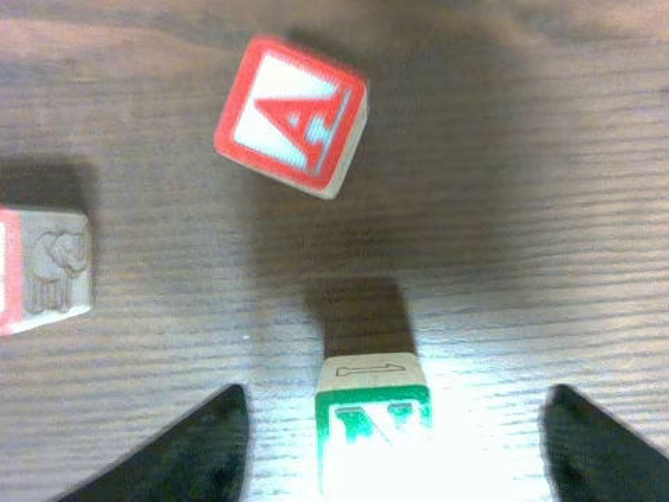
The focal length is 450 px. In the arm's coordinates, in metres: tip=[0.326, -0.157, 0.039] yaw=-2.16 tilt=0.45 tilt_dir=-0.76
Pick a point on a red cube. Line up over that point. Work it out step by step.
Red cube: at (7, 272)
Going straight down, the gripper lands at: (383, 382)
Error right in the image ≈ -0.090 m
Error up in the image ≈ 0.027 m
Image right, in the arm's axes = (cos(yaw), sin(yaw)) = (cos(-2.16), sin(-2.16)) = (-0.556, -0.831)
Image up, in the arm's axes = (-sin(yaw), cos(yaw)) = (0.831, -0.556)
Move = error right × image right + error up × image up = -0.090 × (-0.556, -0.831) + 0.027 × (0.831, -0.556) = (0.072, 0.060) m
Target = tip + move = (0.326, -0.157) + (0.072, 0.060) = (0.398, -0.097) m
Length of the move = √(0.072² + 0.060²) = 0.094 m
Lined up before moving (within 0.02 m)? 0.094 ≥ 0.02, so no
